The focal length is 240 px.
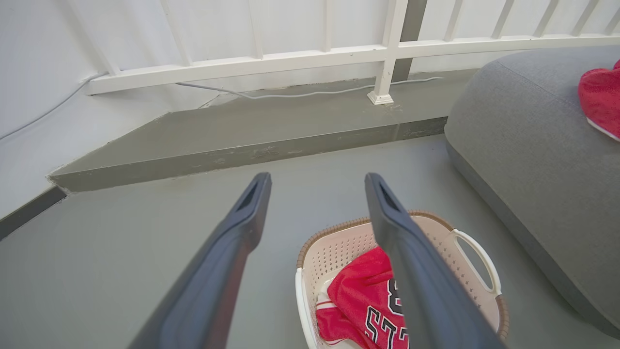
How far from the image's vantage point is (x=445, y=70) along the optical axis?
1.008 m

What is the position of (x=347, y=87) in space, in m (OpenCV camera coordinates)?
(0.146, -0.307, 0.909)

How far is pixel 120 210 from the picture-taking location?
1.999 ft

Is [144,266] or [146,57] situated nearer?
[144,266]

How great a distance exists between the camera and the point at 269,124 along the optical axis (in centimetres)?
74.1

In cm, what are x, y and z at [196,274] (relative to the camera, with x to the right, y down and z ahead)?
(-3.0, 2.9, 6.2)

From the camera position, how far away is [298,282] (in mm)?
332

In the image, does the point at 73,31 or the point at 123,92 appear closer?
the point at 73,31

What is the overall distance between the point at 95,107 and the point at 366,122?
2.552 feet

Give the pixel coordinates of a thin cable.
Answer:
[285, 96]

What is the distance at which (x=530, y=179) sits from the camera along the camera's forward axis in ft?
1.370

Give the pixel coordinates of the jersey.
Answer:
[361,295]

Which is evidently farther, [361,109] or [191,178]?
[361,109]

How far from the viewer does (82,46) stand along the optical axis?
0.539 m

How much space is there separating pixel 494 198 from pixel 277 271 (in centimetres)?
50.3

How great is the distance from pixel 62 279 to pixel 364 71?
1.110 metres

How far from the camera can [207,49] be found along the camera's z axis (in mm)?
817

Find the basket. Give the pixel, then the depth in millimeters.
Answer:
(334, 251), 447 millimeters

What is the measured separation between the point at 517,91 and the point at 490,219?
1.019 feet

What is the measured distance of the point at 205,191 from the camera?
65.1 centimetres

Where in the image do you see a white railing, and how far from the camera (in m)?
(387, 48), 0.696 m
